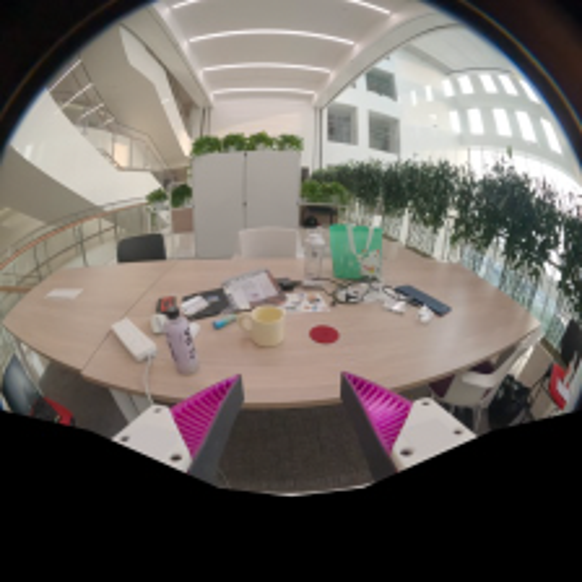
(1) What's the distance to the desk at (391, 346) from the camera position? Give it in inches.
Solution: 24.4in
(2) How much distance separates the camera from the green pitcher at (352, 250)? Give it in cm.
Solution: 103.4cm
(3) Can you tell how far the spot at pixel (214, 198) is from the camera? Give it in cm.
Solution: 290.1cm
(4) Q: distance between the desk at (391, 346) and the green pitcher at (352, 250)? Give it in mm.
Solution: 544mm
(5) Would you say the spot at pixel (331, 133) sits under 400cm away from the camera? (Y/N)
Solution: N
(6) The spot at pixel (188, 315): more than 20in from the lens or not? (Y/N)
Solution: Y
